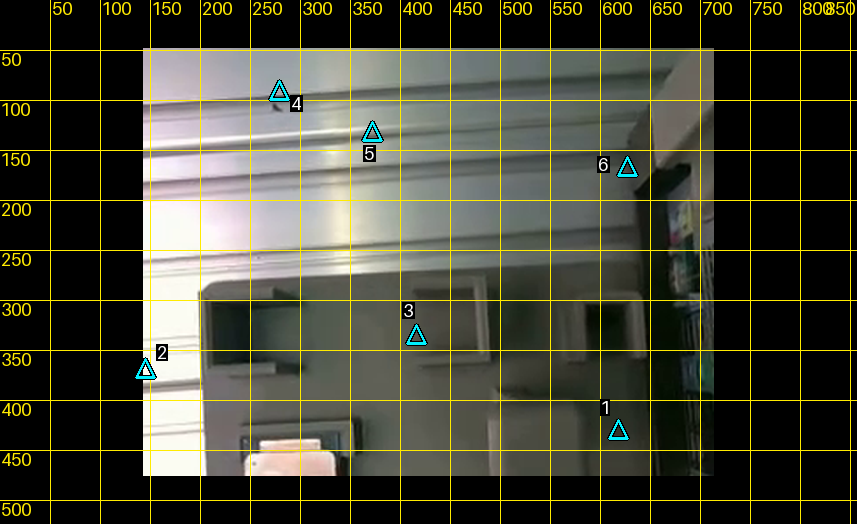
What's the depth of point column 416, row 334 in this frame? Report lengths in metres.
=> 0.341
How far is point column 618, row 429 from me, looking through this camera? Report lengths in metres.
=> 0.330
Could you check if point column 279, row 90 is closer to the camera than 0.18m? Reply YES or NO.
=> NO
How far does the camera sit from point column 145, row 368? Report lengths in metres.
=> 0.354
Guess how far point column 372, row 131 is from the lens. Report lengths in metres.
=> 0.365
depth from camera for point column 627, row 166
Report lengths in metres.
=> 0.353
